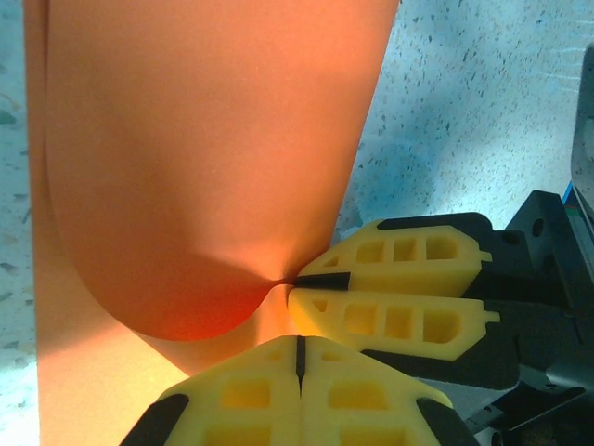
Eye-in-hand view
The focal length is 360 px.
Depth to the point at (394,267), please.

122 millimetres

Is it more than 220 millimetres from the camera to the point at (307,50)? (yes/no)

No

What is the distance between the camera and the point at (548,308)?

97 millimetres

whether the point at (458,234) is farther from the viewer than the point at (424,71)
(yes/no)

No

What's the depth to the point at (174,321)?

105 millimetres

Is the point at (290,386) out past 30 millimetres from the camera? (yes/no)

Yes

Distance of the point at (458,234) relative to the point at (174,321)?

96 millimetres

